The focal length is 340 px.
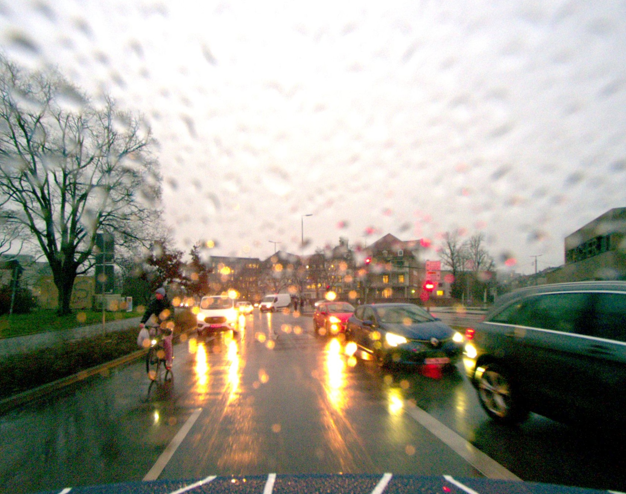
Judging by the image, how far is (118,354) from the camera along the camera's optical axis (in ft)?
30.1

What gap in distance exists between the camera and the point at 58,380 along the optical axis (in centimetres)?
627

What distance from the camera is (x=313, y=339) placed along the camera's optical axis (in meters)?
14.4

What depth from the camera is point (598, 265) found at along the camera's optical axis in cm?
2966

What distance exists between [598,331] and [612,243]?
30.2m

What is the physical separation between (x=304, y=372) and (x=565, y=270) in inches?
1603

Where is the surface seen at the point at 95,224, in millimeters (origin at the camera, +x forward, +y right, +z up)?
(23285, -15589, 1632)

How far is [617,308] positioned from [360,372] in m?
5.34

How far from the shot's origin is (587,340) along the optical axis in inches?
123

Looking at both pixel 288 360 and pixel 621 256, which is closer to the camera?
pixel 288 360

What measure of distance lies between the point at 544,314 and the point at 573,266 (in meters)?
39.3

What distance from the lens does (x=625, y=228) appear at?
88.2ft

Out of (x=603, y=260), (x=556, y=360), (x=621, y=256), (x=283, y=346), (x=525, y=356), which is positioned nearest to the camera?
(x=556, y=360)

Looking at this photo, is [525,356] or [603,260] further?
[603,260]

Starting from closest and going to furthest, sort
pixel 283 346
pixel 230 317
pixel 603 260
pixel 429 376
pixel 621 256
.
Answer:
pixel 429 376 < pixel 283 346 < pixel 230 317 < pixel 621 256 < pixel 603 260

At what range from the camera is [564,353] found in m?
3.44

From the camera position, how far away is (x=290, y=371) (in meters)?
7.81

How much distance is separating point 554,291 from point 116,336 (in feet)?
156

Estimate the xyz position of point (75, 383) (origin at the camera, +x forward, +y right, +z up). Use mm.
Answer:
(6294, -5004, -2821)

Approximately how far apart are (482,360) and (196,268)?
2484cm

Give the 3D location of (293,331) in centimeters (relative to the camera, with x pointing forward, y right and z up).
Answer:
(1754, -111, -445)

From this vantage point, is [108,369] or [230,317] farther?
[230,317]

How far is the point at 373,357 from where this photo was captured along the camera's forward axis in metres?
7.94
